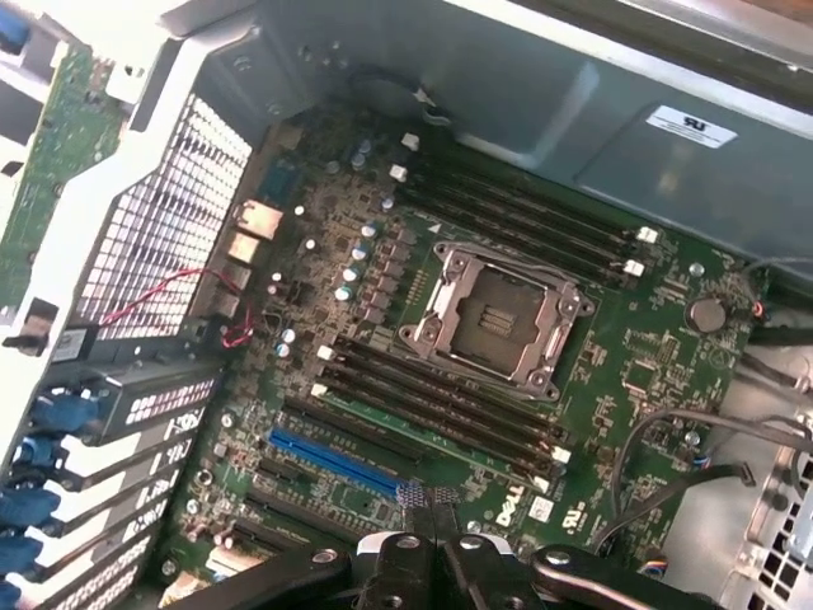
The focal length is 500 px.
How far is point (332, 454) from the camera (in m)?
0.300
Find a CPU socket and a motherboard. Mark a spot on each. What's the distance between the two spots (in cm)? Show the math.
CPU socket: at (501, 314), depth ≈ 30.4 cm
Motherboard: at (473, 324), depth ≈ 30.4 cm
Gap across the image ≈ 1.8 cm
Depth gap = 30.4 - 30.4 = 0.0 cm
Distance = sqrt(gap across the image^2 + depth gap^2) = sqrt(1.8^2 + 0.0^2) = 1.8 cm
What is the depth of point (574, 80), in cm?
19.6
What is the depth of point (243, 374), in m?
0.314
